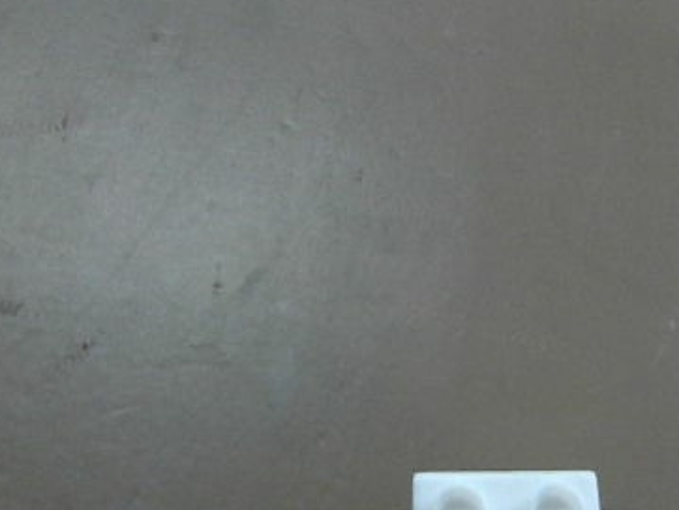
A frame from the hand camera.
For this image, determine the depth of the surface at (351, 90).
I'd say 9.7in.
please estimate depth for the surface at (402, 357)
It's about 8.1in away.
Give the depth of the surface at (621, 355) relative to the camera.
The surface at (621, 355) sits about 8.0in away.
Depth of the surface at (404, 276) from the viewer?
The depth is 8.5in.
